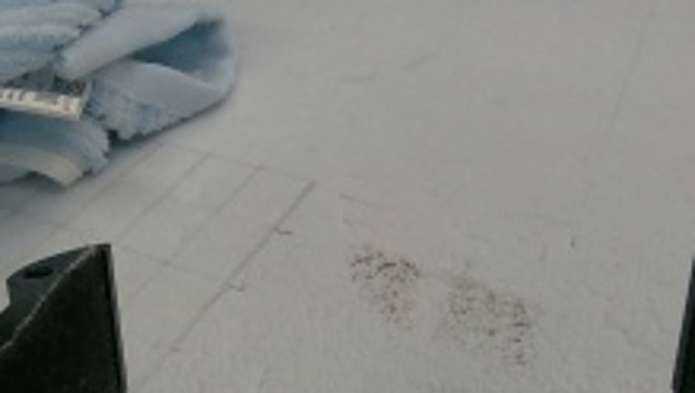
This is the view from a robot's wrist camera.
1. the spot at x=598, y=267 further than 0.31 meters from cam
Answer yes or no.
no
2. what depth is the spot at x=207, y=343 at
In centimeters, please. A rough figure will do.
16 centimeters
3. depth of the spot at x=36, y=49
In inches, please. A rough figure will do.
7 inches
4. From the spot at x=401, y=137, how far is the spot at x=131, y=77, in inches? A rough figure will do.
4 inches
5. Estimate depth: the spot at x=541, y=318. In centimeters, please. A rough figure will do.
16 centimeters
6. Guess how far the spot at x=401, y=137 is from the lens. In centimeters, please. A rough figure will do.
23 centimeters
